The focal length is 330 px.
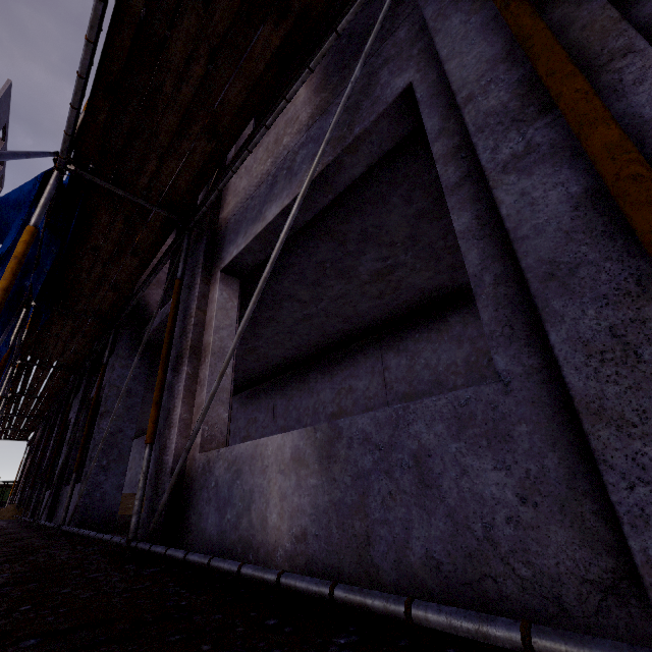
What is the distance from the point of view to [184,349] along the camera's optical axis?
12.7ft

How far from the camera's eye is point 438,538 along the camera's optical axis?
1.35 metres

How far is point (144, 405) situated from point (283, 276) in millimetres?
9806

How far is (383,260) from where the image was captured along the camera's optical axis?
493 cm

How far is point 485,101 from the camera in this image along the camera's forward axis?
1606mm

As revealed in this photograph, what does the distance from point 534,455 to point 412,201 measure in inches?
133

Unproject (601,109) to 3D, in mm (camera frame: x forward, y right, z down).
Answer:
(1015, 858, -674)

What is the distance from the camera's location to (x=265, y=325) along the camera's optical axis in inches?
263

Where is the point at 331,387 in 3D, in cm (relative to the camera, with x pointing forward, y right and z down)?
(788, 14, 149)

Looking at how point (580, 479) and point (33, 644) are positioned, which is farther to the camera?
point (33, 644)

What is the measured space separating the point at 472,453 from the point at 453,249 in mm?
4006

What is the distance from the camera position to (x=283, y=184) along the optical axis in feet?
11.4

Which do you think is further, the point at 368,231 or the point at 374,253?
the point at 374,253

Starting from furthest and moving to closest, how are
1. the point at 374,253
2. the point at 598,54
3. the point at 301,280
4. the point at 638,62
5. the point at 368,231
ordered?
the point at 301,280
the point at 374,253
the point at 368,231
the point at 598,54
the point at 638,62

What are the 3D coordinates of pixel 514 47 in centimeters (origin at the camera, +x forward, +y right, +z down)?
(157, 91, -134)

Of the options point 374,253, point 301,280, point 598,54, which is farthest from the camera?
point 301,280

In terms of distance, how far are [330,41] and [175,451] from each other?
13.3 feet

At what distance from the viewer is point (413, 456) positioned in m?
1.54

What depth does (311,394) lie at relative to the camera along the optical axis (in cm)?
836

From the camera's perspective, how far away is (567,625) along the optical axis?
101 centimetres

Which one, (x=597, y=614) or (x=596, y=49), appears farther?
(x=596, y=49)

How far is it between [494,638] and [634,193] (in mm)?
1249

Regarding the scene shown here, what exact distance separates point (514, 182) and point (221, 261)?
3596mm
